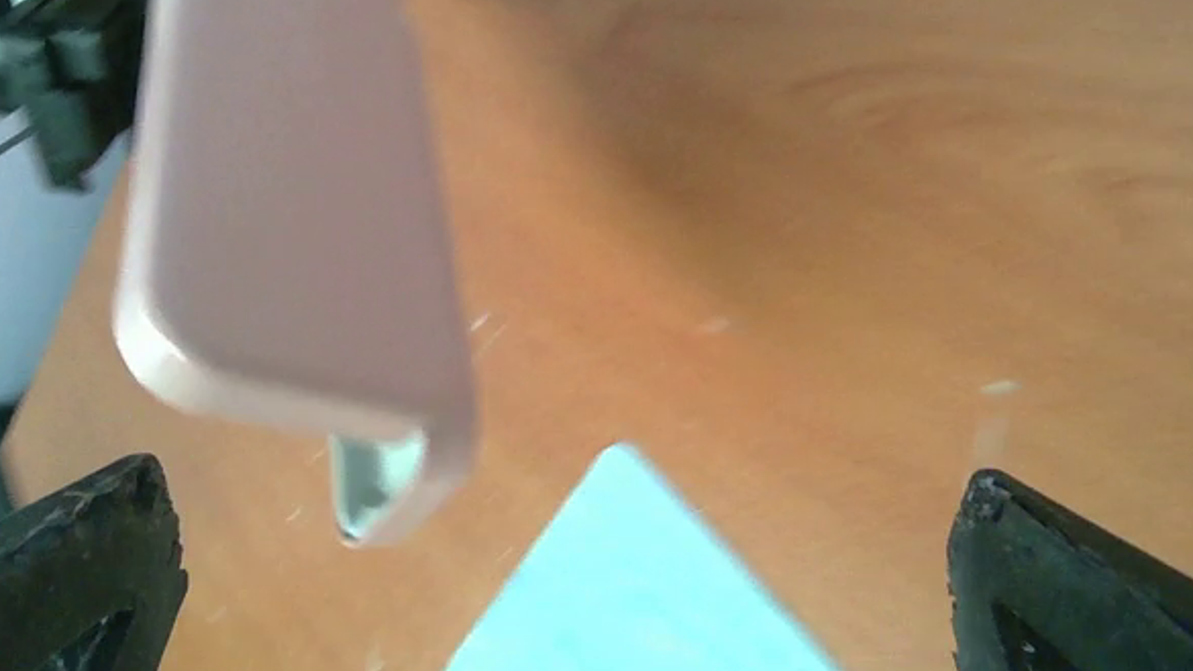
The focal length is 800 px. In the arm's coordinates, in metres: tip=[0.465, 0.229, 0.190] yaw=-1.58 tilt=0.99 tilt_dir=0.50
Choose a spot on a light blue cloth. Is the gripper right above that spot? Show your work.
Light blue cloth: at (627, 614)
Where the gripper would land: (932, 495)
Gap right in the image ≈ -0.108 m
Gap up in the image ≈ -0.039 m
Image right, in the arm's axes = (cos(yaw), sin(yaw)) = (cos(-1.58), sin(-1.58)) = (-0.009, -1.000)
Image up, in the arm's axes = (-sin(yaw), cos(yaw)) = (1.000, -0.009)
Move = gap right × image right + gap up × image up = -0.108 × (-0.009, -1.000) + (-0.039) × (1.000, -0.009) = (-0.038, 0.108) m
Target = tip + move = (0.465, 0.229) + (-0.038, 0.108) = (0.427, 0.337) m
Length of the move = √((-0.038)² + 0.108²) = 0.114 m
Lined up (within 0.02 m)? 0.114 ≥ 0.02, so no
